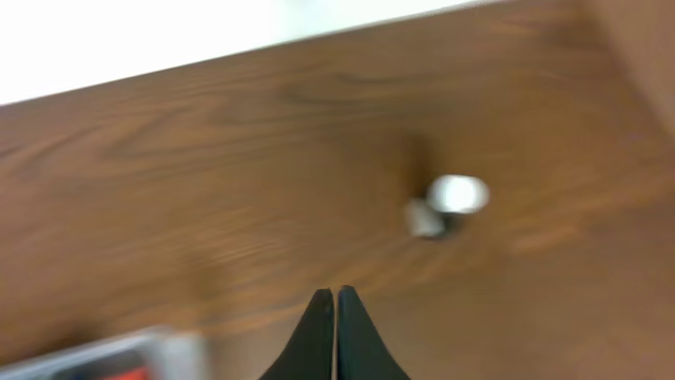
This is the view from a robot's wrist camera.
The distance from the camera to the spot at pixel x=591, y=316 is 364 millimeters.
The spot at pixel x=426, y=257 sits 383 millimeters from the camera.
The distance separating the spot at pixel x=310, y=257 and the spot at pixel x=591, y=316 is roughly 309 millimeters.
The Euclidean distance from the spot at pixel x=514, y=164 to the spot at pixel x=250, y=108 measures 337 millimeters.
